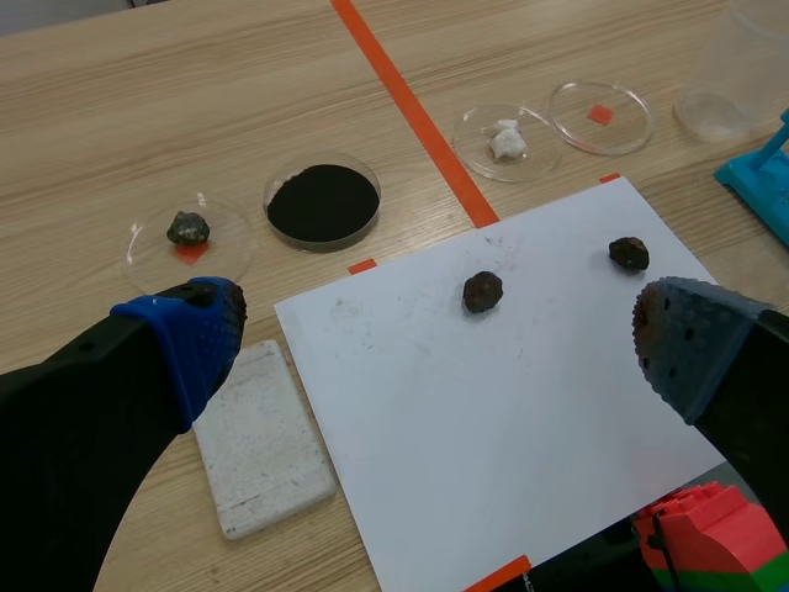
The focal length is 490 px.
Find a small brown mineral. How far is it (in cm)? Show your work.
Location: (483, 290)
Opposite edges: (483, 271), (483, 311)
Span in pixels = 311 - 271 = 40 px
Real span: about 2.6 cm
Distance = focal length * real span / span in pixels = 490 * 2.6 / 40 = 31.9 cm
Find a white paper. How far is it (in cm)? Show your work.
Location: (494, 437)
Opposite edges: (471, 233), (583, 538)
Span in pixels = sqrt((583 - 471)^2 + (538 - 233)^2) = 325 px
Real span: about 21.0 cm
Distance = focal length * real span / span in pixels = 490 * 21.0 / 325 = 31.7 cm
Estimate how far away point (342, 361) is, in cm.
30.8
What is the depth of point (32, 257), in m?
0.340
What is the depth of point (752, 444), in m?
0.075
